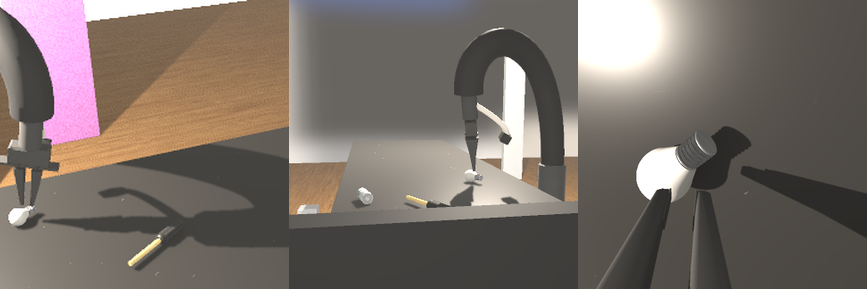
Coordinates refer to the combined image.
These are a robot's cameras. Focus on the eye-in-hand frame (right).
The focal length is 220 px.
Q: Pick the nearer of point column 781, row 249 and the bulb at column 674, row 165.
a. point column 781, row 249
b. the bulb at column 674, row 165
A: b
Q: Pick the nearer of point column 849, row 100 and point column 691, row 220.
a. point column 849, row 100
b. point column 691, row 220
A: a
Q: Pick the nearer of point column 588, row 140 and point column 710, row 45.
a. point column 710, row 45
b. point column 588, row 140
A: a
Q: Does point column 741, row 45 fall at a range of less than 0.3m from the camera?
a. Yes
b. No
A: a
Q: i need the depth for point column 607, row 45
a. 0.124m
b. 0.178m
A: a
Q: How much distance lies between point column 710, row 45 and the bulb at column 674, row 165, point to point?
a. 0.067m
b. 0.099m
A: a
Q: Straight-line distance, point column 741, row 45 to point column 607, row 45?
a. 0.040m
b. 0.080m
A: b
